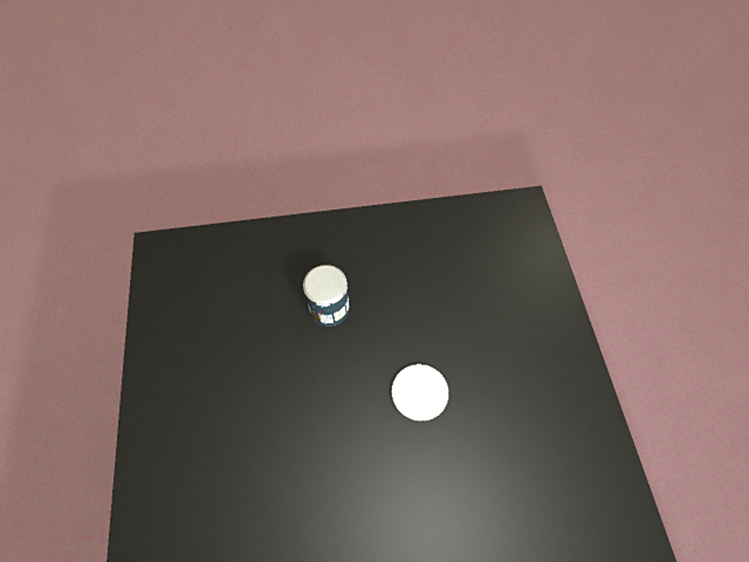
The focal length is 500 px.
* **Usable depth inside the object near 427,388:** 1.4 cm
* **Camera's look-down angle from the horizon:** 63°
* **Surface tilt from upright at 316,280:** 90°
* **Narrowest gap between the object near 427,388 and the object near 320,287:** 14.5 cm
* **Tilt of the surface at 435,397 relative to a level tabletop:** 0°
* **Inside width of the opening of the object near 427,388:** 9.3 cm
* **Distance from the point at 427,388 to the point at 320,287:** 25.7 cm
